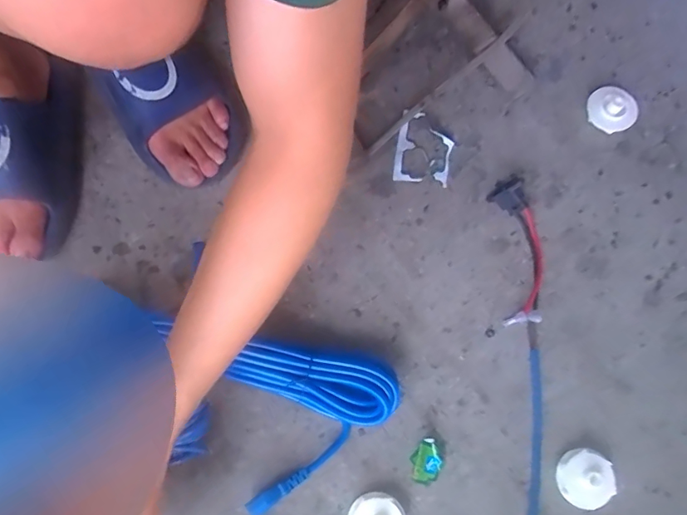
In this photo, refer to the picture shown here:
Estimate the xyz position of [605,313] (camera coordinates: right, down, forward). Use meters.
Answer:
(0.285, 0.064, 0.522)

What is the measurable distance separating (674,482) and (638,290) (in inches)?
7.87

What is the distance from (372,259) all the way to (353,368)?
13.3cm

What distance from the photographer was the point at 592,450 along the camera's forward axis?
0.459 m

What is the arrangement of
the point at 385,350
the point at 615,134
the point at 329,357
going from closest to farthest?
the point at 329,357
the point at 385,350
the point at 615,134

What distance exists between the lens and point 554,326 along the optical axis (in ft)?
1.675

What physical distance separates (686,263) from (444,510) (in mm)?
381

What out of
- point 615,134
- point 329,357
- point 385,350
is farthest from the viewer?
point 615,134

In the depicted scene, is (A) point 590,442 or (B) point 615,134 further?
(B) point 615,134

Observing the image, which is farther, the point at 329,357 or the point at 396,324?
the point at 396,324

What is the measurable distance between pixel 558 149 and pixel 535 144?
0.027m

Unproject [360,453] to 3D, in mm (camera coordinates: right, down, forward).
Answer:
(17, 199, 460)

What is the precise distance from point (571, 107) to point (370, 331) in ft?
1.187

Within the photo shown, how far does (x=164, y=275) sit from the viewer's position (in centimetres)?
49.6

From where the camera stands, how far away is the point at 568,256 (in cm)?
53.8

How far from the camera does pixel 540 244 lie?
53.9cm

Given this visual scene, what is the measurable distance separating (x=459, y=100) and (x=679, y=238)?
29.1 centimetres

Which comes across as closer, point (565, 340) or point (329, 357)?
point (329, 357)

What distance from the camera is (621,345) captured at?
0.510m

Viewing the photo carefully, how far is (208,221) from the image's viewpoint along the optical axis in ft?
1.688

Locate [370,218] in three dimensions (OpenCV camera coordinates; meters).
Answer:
(0.029, -0.042, 0.537)

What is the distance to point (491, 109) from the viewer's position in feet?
1.921

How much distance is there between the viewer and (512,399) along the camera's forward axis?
0.483m
